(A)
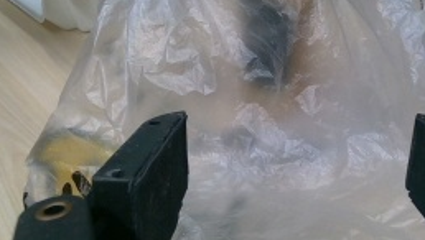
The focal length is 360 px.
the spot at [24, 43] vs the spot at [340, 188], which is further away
spot at [24, 43]
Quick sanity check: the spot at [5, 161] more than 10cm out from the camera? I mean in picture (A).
yes
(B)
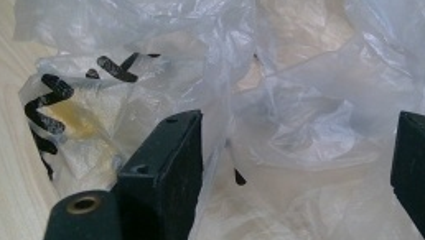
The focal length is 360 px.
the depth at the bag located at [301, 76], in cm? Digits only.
20.3
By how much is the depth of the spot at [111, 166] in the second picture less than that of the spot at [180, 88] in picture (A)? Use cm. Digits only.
7.5
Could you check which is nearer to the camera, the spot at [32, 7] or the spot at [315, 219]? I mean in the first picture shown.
spot at [315, 219]
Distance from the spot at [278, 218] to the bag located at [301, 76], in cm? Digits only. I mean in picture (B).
8.0
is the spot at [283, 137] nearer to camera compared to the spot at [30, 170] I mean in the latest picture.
yes
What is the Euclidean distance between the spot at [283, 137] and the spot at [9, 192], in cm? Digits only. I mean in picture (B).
16.9
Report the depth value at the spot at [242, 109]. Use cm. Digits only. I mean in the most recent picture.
19.2
